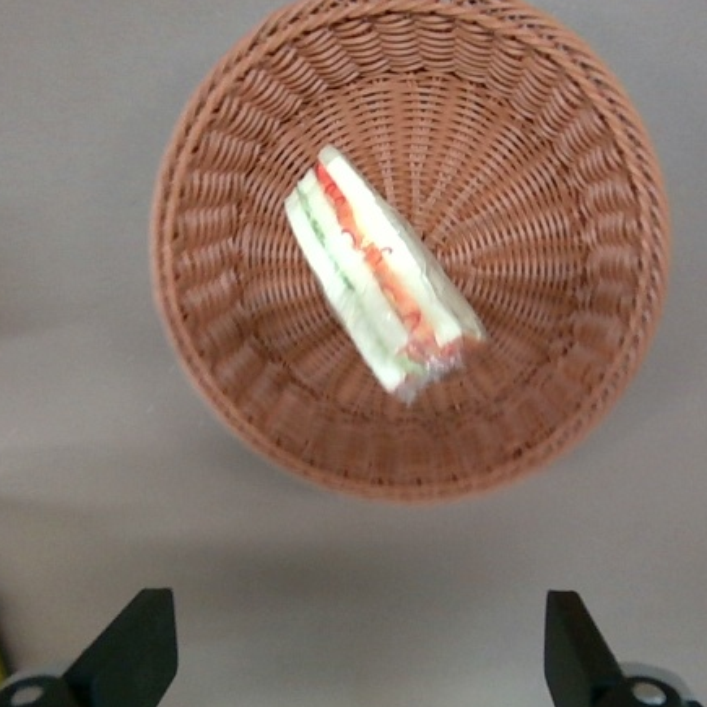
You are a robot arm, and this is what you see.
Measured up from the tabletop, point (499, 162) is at 1.5 centimetres.
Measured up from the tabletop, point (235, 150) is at 3.0 centimetres.
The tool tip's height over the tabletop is 27.8 centimetres.
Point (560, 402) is 3.9 centimetres above the tabletop.
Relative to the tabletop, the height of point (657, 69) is 0.0 centimetres.
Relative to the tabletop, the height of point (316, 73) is 2.5 centimetres.
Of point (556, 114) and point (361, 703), point (361, 703) is lower.
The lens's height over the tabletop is 41.6 centimetres.
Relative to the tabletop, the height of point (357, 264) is 9.0 centimetres.
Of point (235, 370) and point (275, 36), point (275, 36) is higher.
